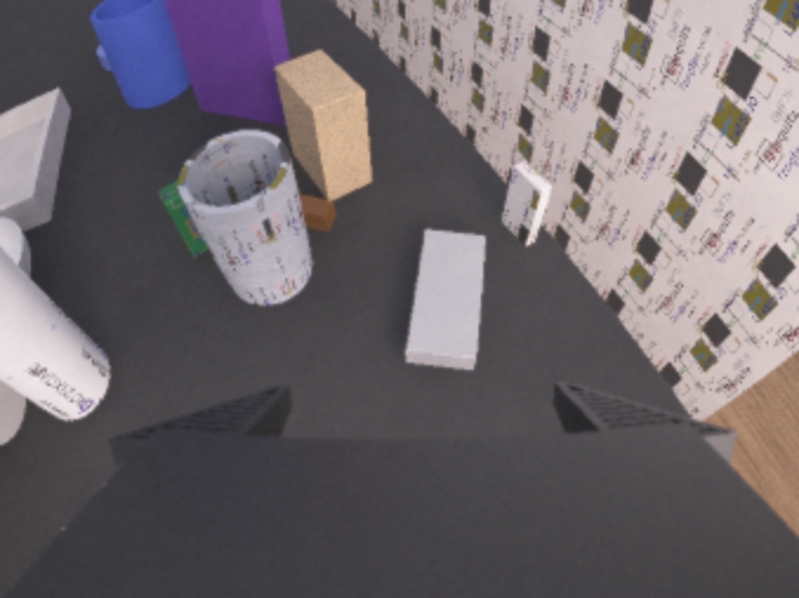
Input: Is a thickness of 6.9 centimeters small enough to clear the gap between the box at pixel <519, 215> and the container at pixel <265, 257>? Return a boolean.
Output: True
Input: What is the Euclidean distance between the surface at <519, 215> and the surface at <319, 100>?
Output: 14.2 centimeters.
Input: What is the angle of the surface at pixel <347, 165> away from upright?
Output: 0 deg.
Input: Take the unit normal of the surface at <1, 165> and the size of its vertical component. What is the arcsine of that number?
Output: 90 deg.
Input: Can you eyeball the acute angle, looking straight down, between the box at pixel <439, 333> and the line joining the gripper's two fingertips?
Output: 82 deg.
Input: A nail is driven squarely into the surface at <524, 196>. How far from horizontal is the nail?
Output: 0 deg.
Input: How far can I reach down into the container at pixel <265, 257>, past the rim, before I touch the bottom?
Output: 8.4 centimeters.
